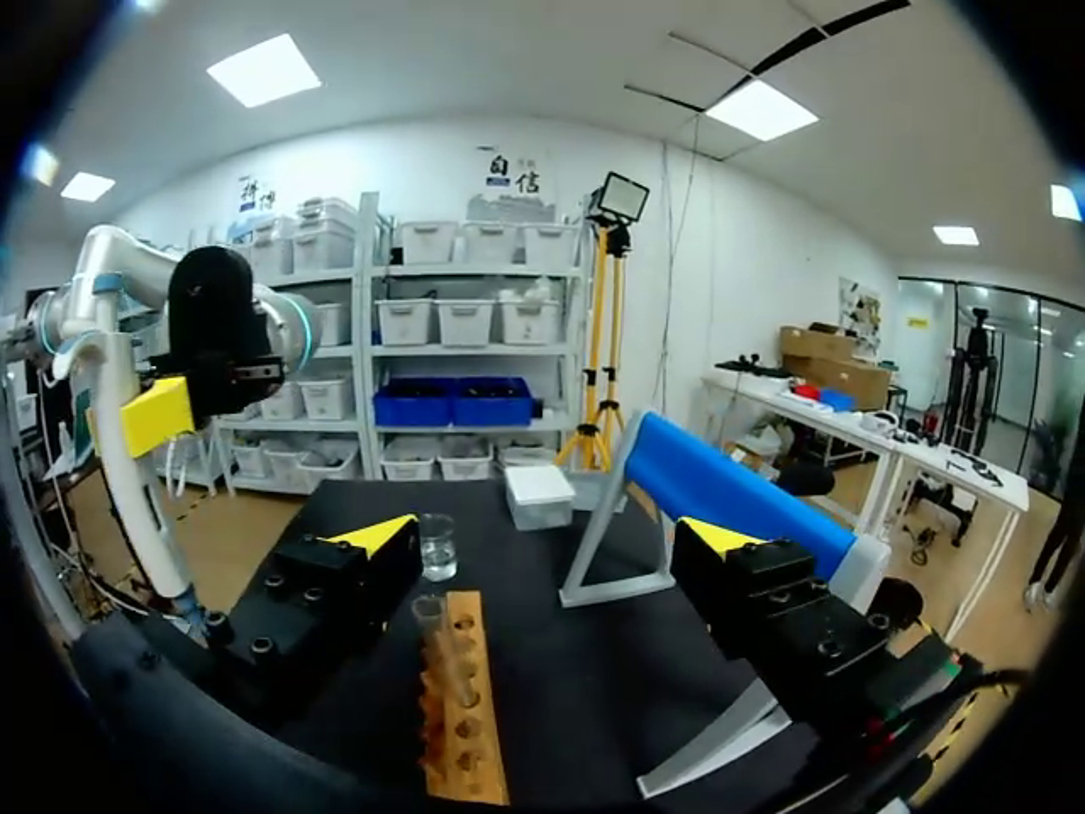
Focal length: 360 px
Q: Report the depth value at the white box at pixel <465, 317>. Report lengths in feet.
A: 5.5 feet
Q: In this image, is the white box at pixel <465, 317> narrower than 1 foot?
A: Yep
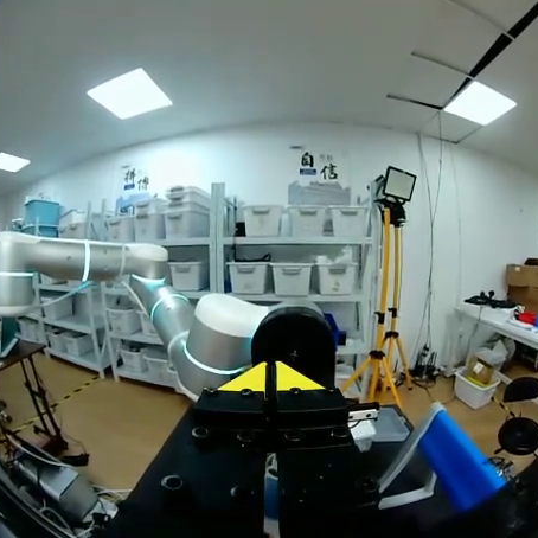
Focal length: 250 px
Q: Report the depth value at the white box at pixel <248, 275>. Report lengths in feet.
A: 5.8 feet
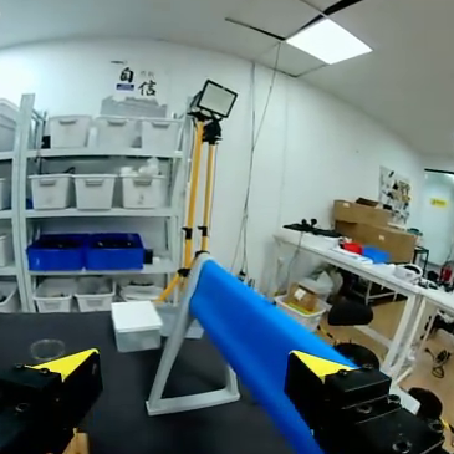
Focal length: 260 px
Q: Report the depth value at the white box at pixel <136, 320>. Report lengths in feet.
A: 1.9 feet
